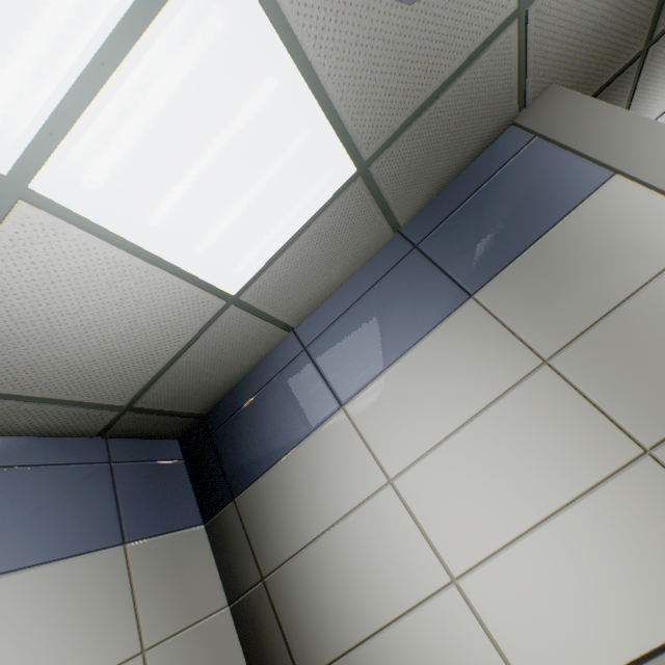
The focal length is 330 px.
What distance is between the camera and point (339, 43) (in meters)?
1.26

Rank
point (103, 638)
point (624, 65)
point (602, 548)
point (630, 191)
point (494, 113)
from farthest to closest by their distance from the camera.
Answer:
point (624, 65)
point (494, 113)
point (630, 191)
point (103, 638)
point (602, 548)

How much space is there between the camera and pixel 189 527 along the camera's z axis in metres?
2.20

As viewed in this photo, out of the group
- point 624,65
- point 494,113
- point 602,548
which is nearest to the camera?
point 602,548

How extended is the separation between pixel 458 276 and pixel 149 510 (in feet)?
7.77

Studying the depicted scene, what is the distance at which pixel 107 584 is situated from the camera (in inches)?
64.9

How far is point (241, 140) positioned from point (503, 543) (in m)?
2.07

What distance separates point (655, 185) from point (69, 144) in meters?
2.46

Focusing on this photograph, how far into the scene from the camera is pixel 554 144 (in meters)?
1.91

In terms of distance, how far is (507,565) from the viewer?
4.81 ft

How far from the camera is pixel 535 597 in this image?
1.39 metres

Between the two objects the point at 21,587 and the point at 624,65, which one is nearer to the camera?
the point at 21,587

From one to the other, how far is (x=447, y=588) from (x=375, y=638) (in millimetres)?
449

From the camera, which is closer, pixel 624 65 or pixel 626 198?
pixel 626 198

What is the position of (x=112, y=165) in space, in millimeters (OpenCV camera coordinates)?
(-775, -588, 1172)

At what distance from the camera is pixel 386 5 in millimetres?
1257

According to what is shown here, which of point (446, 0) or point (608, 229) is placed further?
point (608, 229)

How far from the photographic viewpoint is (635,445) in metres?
1.38

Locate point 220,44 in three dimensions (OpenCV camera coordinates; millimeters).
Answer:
(-366, -946, 1091)

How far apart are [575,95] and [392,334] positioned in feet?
5.64

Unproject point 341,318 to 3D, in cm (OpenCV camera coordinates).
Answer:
(6, -9, 225)

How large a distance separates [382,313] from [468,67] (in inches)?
52.1

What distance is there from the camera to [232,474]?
230 centimetres
